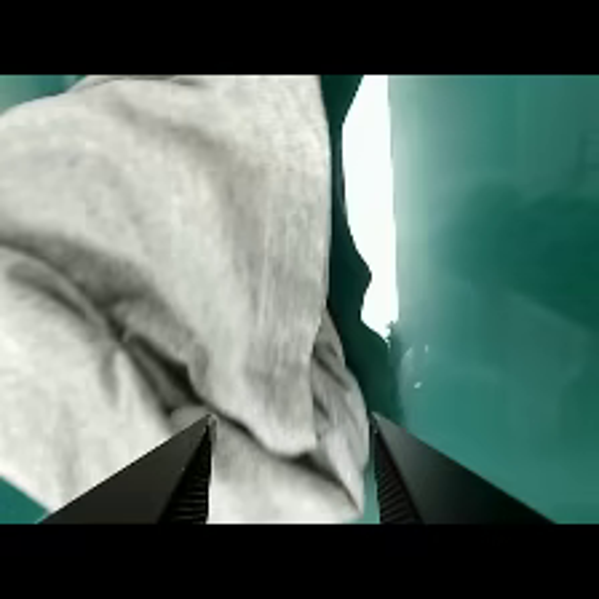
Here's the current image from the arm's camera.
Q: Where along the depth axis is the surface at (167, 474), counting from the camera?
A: 152 mm.
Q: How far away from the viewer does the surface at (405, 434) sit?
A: 176 mm.
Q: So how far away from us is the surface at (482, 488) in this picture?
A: 139 mm.
